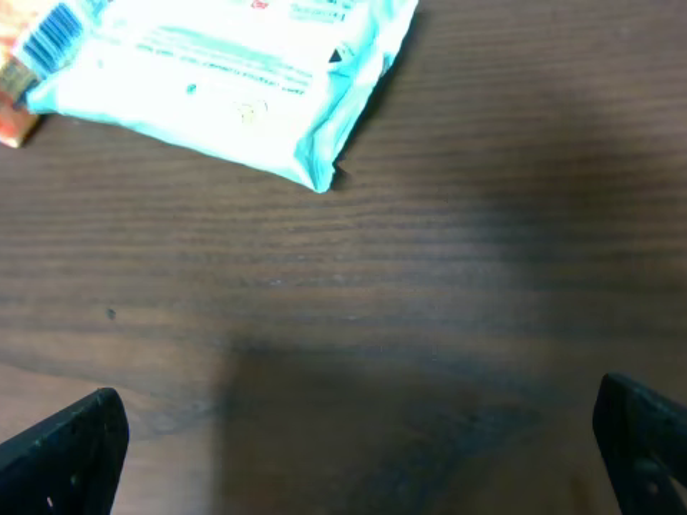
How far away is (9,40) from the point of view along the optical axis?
162 millimetres

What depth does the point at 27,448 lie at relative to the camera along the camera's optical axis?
0.222 ft

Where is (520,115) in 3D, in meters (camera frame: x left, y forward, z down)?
(-0.057, 0.148, -0.046)

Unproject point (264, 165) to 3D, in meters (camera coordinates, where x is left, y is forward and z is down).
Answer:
(0.023, 0.136, -0.027)

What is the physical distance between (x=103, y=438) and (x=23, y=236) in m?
0.105

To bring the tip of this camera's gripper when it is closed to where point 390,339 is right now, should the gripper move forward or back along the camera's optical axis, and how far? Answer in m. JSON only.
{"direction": "forward", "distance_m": 0.031}

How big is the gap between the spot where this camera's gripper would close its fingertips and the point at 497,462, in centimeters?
4.1

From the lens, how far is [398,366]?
4.84 inches

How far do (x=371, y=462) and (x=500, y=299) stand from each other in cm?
5.4

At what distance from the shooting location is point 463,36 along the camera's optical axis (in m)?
0.165

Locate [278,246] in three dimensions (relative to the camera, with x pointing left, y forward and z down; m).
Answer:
(0.020, 0.142, -0.003)

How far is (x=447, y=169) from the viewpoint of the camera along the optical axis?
0.472 feet

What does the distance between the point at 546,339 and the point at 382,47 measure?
102 millimetres

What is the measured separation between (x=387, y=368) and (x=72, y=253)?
109 millimetres

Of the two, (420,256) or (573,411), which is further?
(420,256)

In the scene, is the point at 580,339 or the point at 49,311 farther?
the point at 49,311

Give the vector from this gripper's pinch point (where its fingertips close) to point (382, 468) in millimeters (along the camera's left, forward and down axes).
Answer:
(-8, 19, 17)

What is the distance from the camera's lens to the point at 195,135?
14.2 centimetres

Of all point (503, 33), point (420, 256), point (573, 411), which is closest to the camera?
point (573, 411)

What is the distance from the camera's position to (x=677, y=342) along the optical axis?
11.5 centimetres

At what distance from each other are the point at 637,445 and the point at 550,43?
0.134 metres

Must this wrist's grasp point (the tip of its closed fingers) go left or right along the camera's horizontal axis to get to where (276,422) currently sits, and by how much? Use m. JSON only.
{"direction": "left", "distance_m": 0.019}

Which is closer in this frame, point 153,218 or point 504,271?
point 504,271

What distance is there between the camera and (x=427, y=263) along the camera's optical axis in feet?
0.436

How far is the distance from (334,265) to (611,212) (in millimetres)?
81

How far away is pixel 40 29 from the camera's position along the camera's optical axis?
167 mm

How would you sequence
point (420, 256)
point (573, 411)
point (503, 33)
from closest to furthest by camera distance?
point (573, 411), point (420, 256), point (503, 33)
